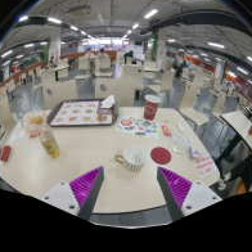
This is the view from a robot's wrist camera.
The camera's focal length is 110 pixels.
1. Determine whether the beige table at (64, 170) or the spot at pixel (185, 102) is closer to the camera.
the beige table at (64, 170)
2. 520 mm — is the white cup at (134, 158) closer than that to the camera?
yes
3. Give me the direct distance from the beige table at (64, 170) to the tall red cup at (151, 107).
0.496 m
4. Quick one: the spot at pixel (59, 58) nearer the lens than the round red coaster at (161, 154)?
no
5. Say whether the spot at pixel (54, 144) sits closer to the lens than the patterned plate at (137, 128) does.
yes
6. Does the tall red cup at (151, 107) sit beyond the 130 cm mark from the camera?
no
